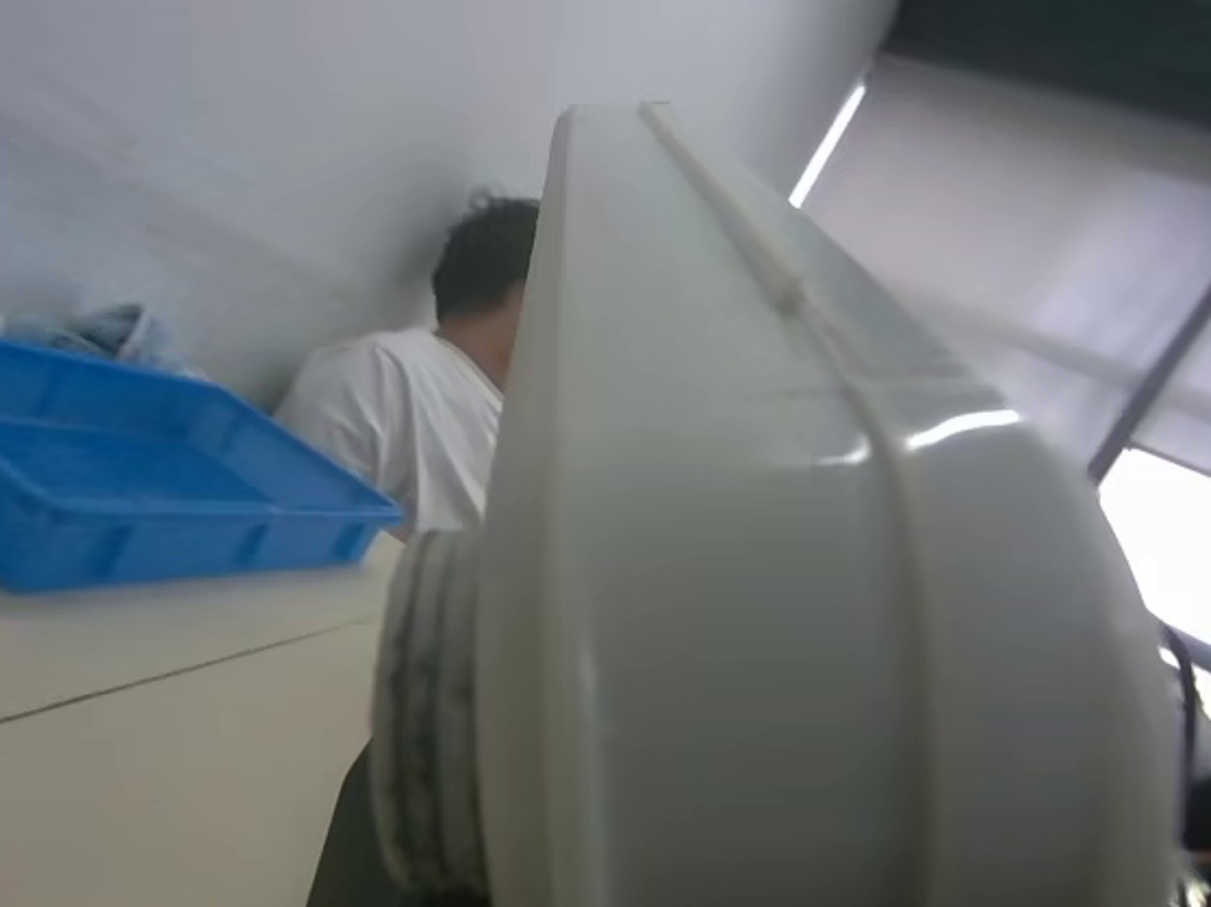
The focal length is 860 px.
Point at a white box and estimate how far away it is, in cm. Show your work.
Location: (784, 654)
Endpoints: (480, 572), (1129, 572)
Apparent span = 1129 - 480 = 649 px
True span ≈ 4.3 cm
Distance = focal length × true span / apparent span = 860 × 4.3 / 649 = 5.7 cm
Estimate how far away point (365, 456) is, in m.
1.019
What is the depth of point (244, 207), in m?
0.845
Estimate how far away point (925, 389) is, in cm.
6.5
